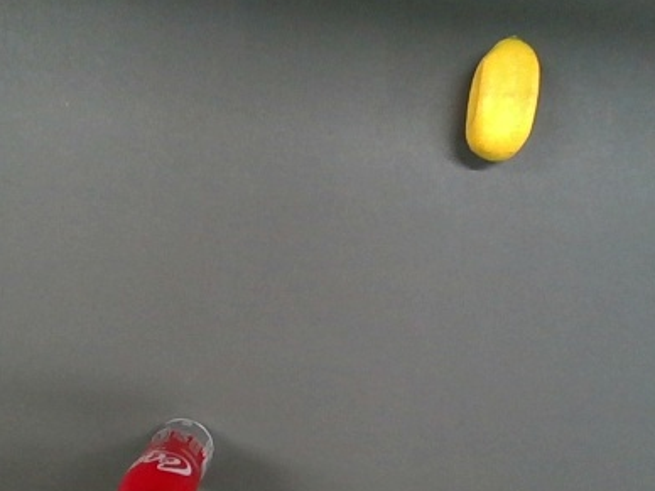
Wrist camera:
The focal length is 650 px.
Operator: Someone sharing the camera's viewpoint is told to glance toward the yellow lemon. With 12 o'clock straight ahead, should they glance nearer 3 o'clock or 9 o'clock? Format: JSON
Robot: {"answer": "3 o'clock"}
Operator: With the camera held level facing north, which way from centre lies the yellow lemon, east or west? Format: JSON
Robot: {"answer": "east"}
